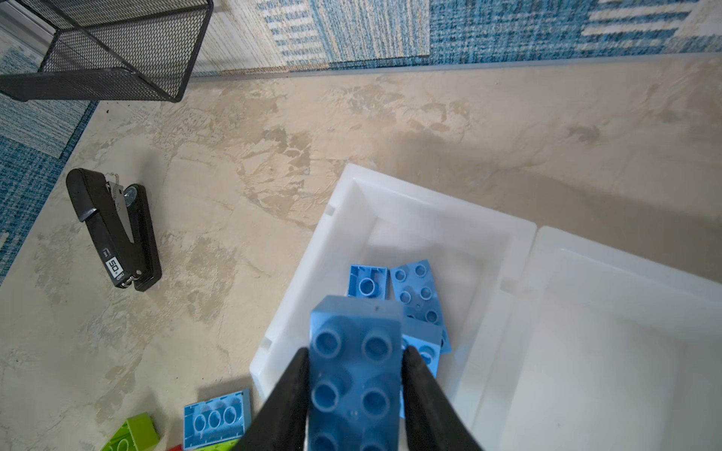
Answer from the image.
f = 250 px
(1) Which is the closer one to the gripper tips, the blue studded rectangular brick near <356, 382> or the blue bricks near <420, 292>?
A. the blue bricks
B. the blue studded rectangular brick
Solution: B
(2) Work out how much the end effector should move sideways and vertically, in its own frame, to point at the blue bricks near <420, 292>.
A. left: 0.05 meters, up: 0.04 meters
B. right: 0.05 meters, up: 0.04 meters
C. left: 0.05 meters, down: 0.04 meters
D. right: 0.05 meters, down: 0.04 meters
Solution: D
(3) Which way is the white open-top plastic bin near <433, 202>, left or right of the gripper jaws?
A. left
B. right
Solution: B
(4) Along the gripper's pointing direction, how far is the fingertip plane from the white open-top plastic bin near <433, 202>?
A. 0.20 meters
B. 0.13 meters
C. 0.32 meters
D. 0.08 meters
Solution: D
